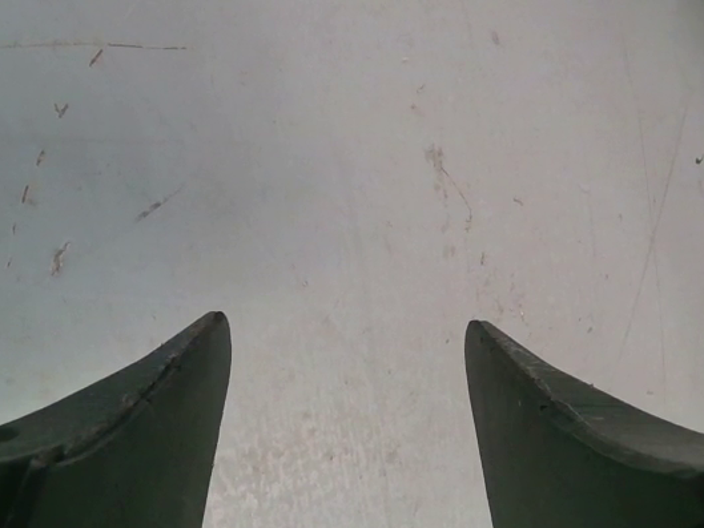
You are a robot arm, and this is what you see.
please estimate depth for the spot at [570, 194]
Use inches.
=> Estimated at 11.9in.
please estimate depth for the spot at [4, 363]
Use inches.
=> Estimated at 6.2in.
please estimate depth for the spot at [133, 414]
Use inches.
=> Estimated at 3.4in.
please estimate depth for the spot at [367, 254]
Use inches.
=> Estimated at 9.0in.
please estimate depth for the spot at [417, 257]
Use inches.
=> Estimated at 9.5in.
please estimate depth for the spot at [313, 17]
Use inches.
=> Estimated at 8.4in.
